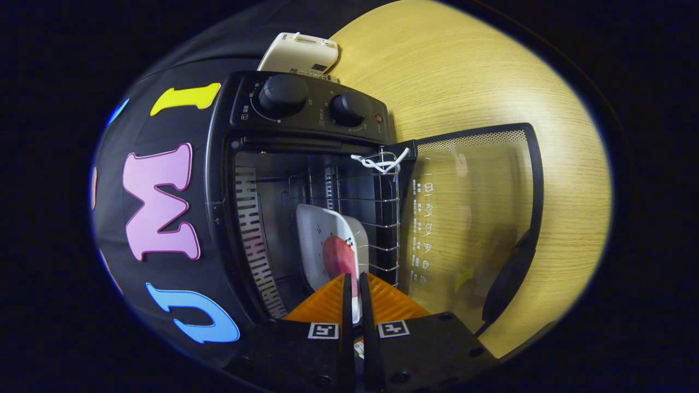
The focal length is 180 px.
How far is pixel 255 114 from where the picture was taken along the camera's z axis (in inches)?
3.37

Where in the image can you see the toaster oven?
(306, 180)

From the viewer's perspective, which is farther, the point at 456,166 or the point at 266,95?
the point at 456,166

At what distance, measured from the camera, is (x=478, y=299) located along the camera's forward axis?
0.441 ft

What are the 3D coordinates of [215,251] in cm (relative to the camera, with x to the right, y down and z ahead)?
(-9.4, 3.7, 8.9)

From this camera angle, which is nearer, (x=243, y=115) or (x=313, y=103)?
(x=243, y=115)

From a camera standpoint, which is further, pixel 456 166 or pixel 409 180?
pixel 409 180

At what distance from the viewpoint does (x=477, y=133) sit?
0.124m

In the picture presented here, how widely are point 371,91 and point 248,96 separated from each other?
18.7 cm

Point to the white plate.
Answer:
(321, 234)

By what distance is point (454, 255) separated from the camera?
0.159m

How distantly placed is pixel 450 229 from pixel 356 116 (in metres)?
0.148

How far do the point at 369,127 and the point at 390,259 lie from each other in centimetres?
14.5

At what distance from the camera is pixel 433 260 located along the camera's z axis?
178mm

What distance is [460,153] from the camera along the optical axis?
0.143m

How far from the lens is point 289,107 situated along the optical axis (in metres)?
0.093

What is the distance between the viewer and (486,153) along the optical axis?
0.402 feet

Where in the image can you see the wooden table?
(480, 71)

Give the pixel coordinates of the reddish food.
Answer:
(338,256)

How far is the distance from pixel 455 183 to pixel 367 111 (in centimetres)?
11.1

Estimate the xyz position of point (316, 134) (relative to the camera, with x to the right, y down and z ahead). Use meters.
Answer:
(-0.027, -0.056, 0.115)
